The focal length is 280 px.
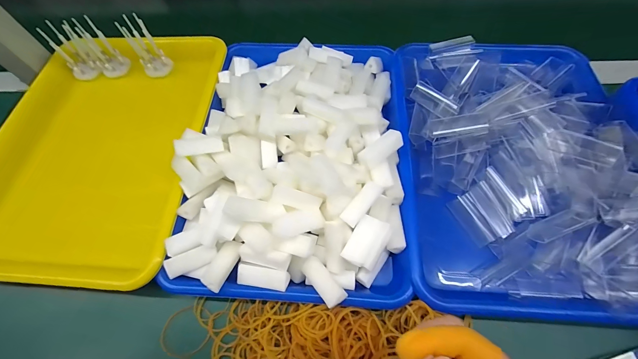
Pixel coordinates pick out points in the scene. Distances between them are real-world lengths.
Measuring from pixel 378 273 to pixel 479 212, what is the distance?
0.126 meters

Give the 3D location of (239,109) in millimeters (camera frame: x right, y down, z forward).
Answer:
(-84, -74, 299)

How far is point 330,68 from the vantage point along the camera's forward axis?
35.6 centimetres

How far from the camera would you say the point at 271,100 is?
301mm

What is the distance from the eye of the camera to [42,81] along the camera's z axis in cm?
38.1

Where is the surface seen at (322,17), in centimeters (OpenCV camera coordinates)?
(0.8, -39.0, 67.9)

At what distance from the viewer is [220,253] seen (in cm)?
26.2

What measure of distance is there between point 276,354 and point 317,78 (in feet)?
1.004

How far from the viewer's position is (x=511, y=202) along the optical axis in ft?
0.948

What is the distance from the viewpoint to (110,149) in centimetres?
46.8

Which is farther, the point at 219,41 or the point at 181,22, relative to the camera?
the point at 181,22

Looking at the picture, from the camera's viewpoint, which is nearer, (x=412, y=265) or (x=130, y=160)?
(x=412, y=265)

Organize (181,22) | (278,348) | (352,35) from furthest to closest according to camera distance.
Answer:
(181,22) → (352,35) → (278,348)

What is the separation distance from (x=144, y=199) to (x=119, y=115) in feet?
0.542

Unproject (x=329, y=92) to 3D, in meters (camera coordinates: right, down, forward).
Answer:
(0.013, -0.107, 0.346)

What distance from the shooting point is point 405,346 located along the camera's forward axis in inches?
6.58

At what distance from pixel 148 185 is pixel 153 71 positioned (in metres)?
0.240

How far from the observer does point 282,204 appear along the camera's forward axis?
270mm

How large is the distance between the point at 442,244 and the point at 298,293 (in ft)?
0.526

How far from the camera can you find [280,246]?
9.80 inches

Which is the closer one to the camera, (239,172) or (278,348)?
(278,348)

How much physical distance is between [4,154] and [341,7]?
0.669 metres

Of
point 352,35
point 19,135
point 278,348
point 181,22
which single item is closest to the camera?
point 278,348
